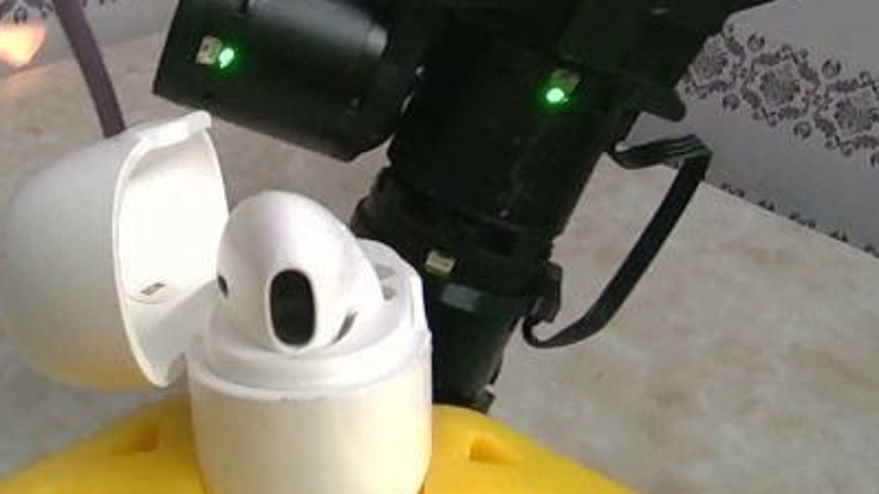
the earbud at (298, 278) width estimate (centimeters):
1.2
